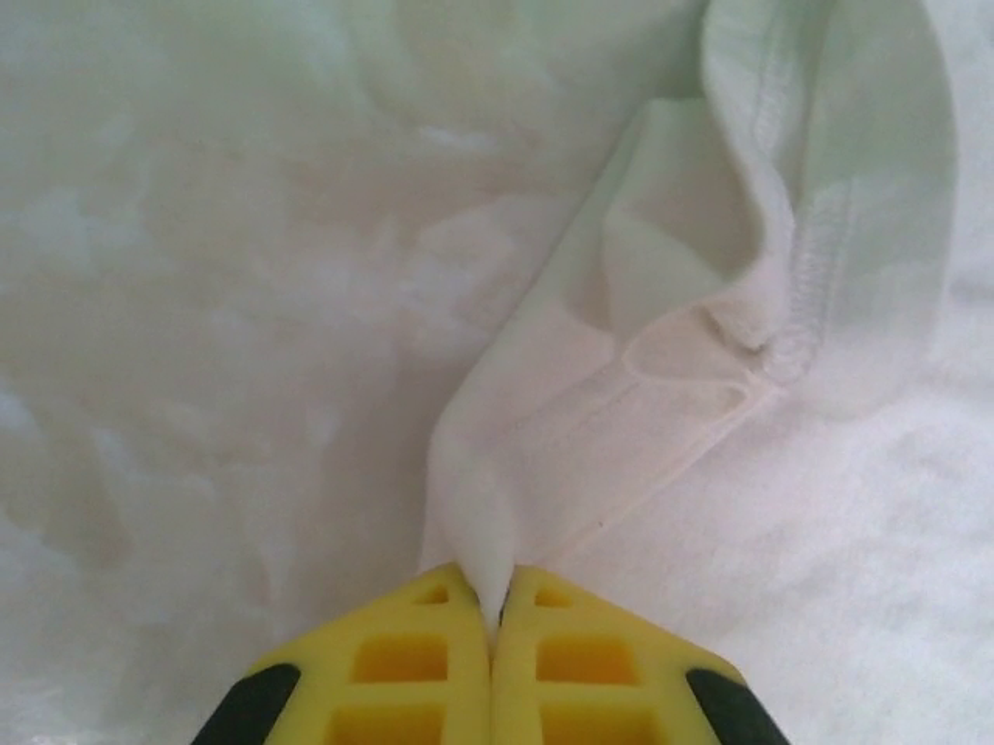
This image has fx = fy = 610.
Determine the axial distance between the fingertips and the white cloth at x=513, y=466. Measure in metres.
0.017
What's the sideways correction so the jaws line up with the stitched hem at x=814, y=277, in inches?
right: 2.4
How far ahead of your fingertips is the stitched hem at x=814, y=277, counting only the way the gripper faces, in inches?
1.6
